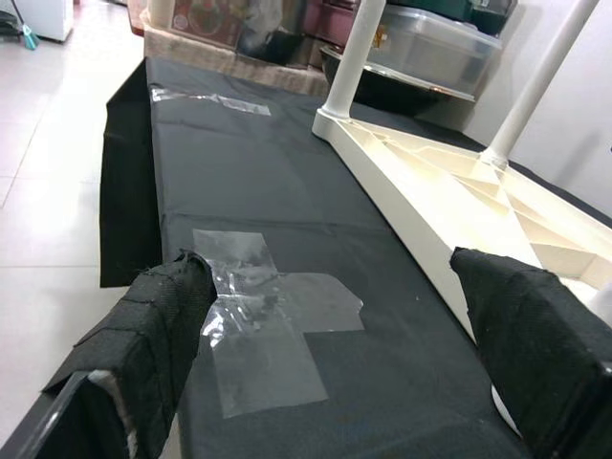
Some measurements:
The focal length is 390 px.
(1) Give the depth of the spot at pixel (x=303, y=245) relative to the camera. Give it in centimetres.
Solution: Measured from the camera, the spot at pixel (x=303, y=245) is 32.7 centimetres away.
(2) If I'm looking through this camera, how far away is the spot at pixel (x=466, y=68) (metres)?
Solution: The estimated depth of the spot at pixel (x=466, y=68) from the camera is 0.973 metres.
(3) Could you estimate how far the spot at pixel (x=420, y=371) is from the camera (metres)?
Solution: Along the camera's viewing axis, the spot at pixel (x=420, y=371) is 0.240 metres out.
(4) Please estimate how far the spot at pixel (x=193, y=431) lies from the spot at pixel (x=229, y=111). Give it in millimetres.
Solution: The actual distance between the spot at pixel (x=193, y=431) and the spot at pixel (x=229, y=111) is close to 483 millimetres.
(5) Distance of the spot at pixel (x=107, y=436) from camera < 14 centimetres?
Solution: yep
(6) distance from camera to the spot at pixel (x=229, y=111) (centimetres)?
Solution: In this image, the depth of the spot at pixel (x=229, y=111) is roughly 57.2 centimetres.
